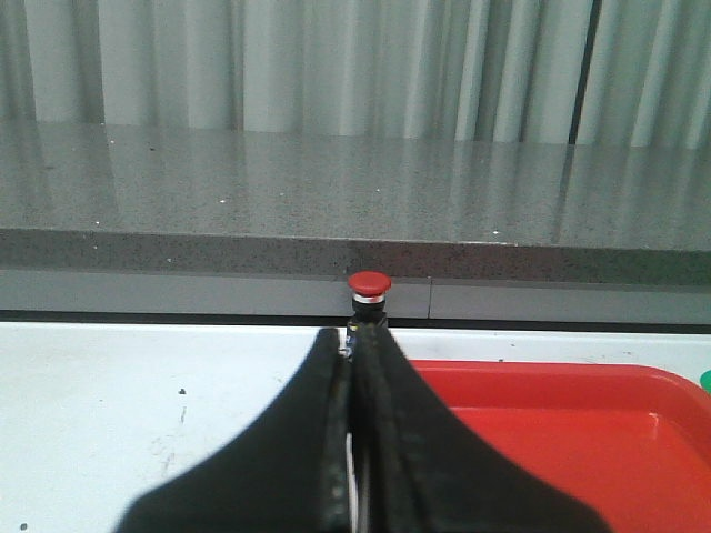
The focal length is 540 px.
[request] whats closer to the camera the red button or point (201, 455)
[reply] Point (201, 455)
